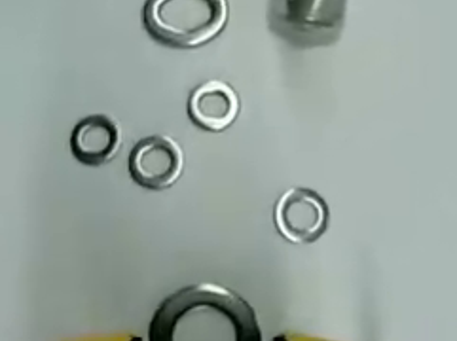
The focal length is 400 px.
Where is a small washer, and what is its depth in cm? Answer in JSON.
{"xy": [215, 122], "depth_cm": 14.5}
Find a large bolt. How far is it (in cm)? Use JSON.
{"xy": [311, 4], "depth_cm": 13.4}
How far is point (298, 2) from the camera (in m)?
0.14
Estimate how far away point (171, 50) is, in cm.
15.6
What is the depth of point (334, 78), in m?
0.15
